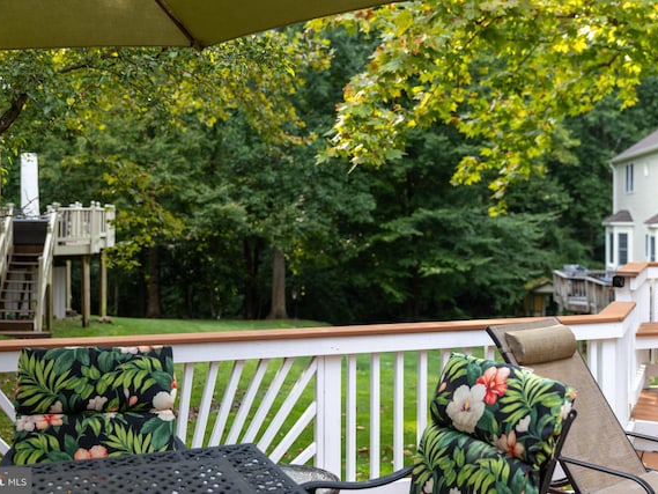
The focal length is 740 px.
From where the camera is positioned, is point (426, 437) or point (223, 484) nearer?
point (223, 484)

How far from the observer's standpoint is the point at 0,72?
249 inches

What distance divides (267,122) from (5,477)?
25.5 ft

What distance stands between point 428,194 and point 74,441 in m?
20.2

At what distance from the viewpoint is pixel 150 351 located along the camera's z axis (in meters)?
3.02

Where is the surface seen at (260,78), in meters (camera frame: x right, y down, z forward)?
(-0.80, -1.97, 8.66)

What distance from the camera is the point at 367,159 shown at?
781 cm

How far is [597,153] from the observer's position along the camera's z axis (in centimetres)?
2719

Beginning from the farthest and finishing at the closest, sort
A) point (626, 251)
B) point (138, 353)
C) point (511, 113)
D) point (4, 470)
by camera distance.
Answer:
point (626, 251) > point (511, 113) > point (138, 353) > point (4, 470)

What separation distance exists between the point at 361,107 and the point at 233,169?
12.4m

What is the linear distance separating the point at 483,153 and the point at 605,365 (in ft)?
21.1

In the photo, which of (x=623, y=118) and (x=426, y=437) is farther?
(x=623, y=118)

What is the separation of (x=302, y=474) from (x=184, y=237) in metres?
16.0

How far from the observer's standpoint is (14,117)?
672cm

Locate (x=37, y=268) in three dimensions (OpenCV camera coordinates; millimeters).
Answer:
(-6218, 469, 15797)

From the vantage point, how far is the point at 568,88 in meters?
9.58

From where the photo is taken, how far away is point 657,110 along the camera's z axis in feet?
90.1

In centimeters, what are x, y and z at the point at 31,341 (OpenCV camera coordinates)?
(-130, 42, 325)

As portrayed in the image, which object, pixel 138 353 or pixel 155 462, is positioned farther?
pixel 138 353

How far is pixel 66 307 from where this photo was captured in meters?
19.7

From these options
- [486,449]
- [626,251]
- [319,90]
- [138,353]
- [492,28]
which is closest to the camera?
[486,449]

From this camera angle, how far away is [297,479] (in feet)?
9.48

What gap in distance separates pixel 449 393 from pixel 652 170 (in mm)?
22329
